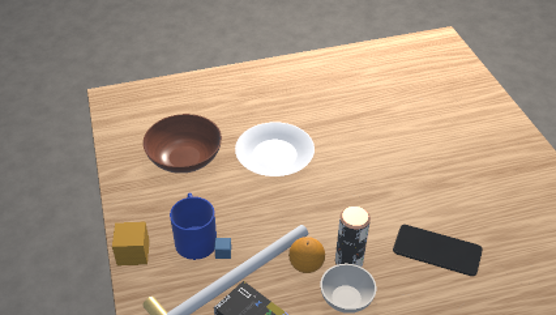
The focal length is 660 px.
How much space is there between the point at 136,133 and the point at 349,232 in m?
0.608

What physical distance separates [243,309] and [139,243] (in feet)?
0.802

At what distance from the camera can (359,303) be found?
1.192m

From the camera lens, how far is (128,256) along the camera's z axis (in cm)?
123.4

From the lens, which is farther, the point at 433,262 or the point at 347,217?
the point at 433,262

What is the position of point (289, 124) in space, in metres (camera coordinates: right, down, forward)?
(0.025, -0.074, 1.517)

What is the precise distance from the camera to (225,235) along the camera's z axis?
51.50 inches

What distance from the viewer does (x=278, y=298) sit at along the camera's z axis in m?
1.202

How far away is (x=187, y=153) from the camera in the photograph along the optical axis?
4.834 feet

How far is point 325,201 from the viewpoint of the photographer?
137.7 centimetres

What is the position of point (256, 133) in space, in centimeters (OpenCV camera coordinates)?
(-4.9, -5.3, 150.6)

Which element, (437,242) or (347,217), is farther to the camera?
(437,242)

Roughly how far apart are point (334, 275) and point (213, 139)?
1.443ft

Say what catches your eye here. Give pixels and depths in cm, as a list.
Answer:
- can (353,235): 116.9 cm
- plate (274,149): 148.4 cm
- block (131,243): 121.6 cm
- bowl (347,288): 121.6 cm

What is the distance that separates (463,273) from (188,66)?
1849 millimetres

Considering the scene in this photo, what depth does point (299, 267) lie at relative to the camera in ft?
3.979

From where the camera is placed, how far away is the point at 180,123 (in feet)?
4.914
